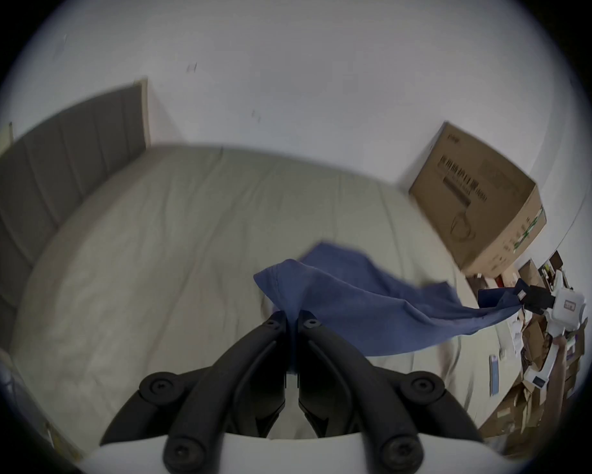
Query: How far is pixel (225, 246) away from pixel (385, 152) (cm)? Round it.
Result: They're about 88 centimeters apart.
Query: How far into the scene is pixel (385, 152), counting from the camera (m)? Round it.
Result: Approximately 0.81 meters.
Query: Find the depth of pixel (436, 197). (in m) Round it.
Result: About 0.74 meters from the camera.
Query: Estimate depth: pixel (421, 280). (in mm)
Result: 450 millimeters, roughly.
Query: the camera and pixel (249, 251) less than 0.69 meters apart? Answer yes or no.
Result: Yes
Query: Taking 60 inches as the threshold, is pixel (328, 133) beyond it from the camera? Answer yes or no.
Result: No
